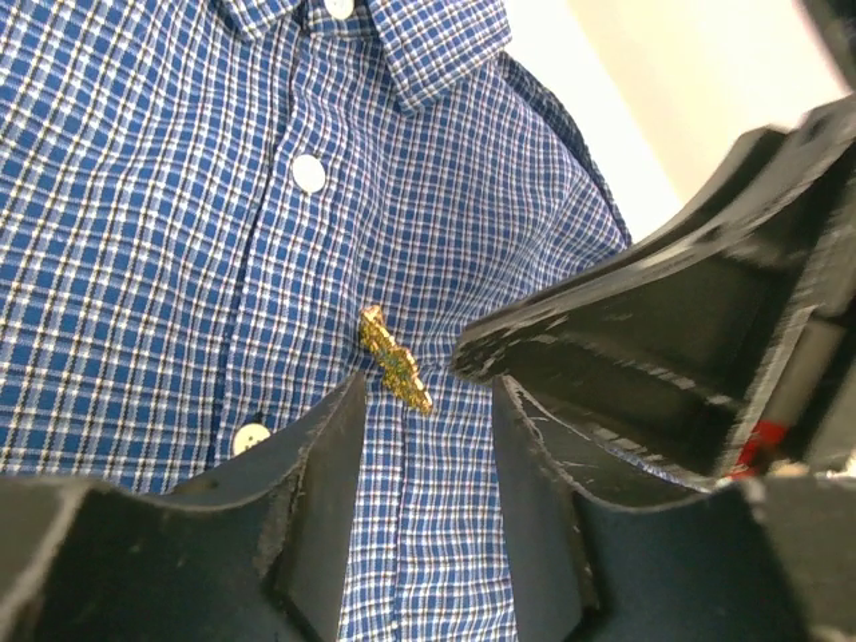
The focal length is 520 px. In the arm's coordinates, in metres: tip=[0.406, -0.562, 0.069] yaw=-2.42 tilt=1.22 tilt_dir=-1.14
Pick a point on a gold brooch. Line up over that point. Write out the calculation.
Gold brooch: at (403, 380)
Spot straight below the gripper: (352, 399)
Error right in the image ≈ 0.015 m
Error up in the image ≈ 0.007 m
Image right, in the arm's axes = (cos(yaw), sin(yaw)) = (cos(-2.42), sin(-2.42)) = (-0.751, -0.661)
Image up, in the arm's axes = (-sin(yaw), cos(yaw)) = (0.661, -0.751)
Move = error right × image right + error up × image up = 0.015 × (-0.751, -0.661) + 0.007 × (0.661, -0.751) = (-0.007, -0.015) m
Goal = tip + move = (0.406, -0.562) + (-0.007, -0.015) = (0.399, -0.577) m
Distance to move = √((-0.007)² + (-0.015)²) = 0.017 m
Already lined up (within 0.02 m)? 0.017 < 0.02, so yes
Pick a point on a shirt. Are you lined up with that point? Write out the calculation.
Shirt: at (185, 290)
Spot straight below the gripper: (352, 399)
Error right in the image ≈ -0.058 m
Error up in the image ≈ 0.028 m
Image right, in the arm's axes = (cos(yaw), sin(yaw)) = (cos(-2.42), sin(-2.42)) = (-0.751, -0.661)
Image up, in the arm's axes = (-sin(yaw), cos(yaw)) = (0.661, -0.751)
Move = error right × image right + error up × image up = -0.058 × (-0.751, -0.661) + 0.028 × (0.661, -0.751) = (0.062, 0.017) m
Goal = tip + move = (0.406, -0.562) + (0.062, 0.017) = (0.468, -0.545) m
Distance to move = √(0.062² + 0.017²) = 0.064 m
Lined up (within 0.02 m)? 0.064 ≥ 0.02, so no
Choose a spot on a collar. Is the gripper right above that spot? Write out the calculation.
Collar: at (435, 40)
Spot straight below the gripper: (352, 399)
Error right in the image ≈ 0.021 m
Error up in the image ≈ 0.145 m
Image right, in the arm's axes = (cos(yaw), sin(yaw)) = (cos(-2.42), sin(-2.42)) = (-0.751, -0.661)
Image up, in the arm's axes = (-sin(yaw), cos(yaw)) = (0.661, -0.751)
Move = error right × image right + error up × image up = 0.021 × (-0.751, -0.661) + 0.145 × (0.661, -0.751) = (0.080, -0.123) m
Goal = tip + move = (0.406, -0.562) + (0.080, -0.123) = (0.486, -0.685) m
Distance to move = √(0.080² + (-0.123)²) = 0.147 m
Lined up (within 0.02 m)? 0.147 ≥ 0.02, so no
